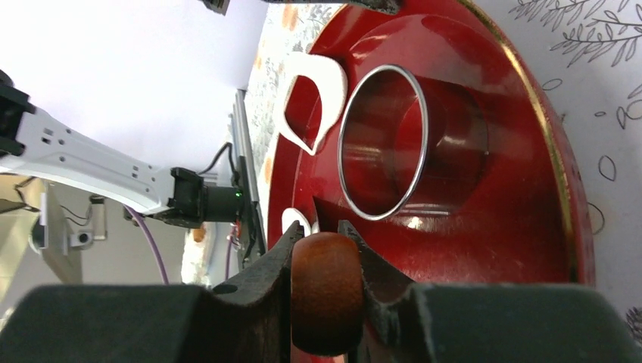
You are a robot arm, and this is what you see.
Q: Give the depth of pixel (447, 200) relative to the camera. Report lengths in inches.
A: Roughly 5.7 inches
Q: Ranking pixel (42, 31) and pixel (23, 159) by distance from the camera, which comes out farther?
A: Pixel (42, 31)
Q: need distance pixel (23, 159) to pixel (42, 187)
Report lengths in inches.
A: Roughly 28.0 inches
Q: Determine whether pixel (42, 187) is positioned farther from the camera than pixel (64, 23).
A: Yes
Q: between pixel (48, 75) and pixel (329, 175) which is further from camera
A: Pixel (48, 75)
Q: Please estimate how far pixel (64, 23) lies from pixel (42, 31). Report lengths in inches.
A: Roughly 1.6 inches
